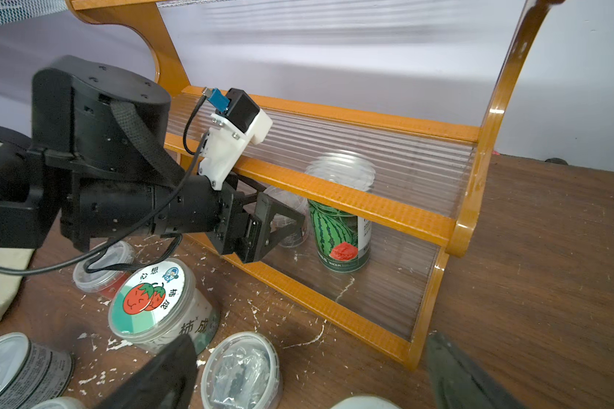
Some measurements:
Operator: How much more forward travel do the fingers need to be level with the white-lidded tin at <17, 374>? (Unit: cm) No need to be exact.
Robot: Around 9 centimetres forward.
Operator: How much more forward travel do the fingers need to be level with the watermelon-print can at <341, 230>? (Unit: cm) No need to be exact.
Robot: Around 16 centimetres forward.
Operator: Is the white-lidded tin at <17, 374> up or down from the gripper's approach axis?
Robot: In the gripper's own frame, the vertical direction toward the white-lidded tin at <17, 374> is down.
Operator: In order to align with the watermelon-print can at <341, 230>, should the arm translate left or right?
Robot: I'm going with right.
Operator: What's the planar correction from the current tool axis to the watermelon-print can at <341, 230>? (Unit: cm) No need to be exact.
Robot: Move the gripper 3 centimetres right and 5 centimetres down.
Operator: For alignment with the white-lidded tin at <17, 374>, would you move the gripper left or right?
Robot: Easy: left.
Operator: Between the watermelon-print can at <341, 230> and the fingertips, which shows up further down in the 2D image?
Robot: In the 2D image, the fingertips appear further down.
